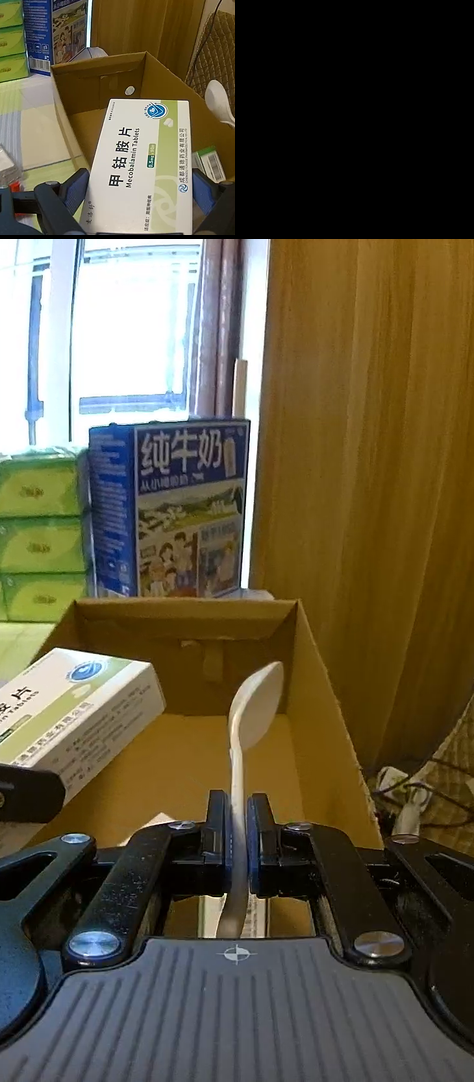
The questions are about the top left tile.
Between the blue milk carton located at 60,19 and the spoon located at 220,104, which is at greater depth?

the blue milk carton

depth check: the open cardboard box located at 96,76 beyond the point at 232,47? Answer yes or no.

no

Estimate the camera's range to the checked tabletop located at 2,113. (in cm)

48.7 centimeters

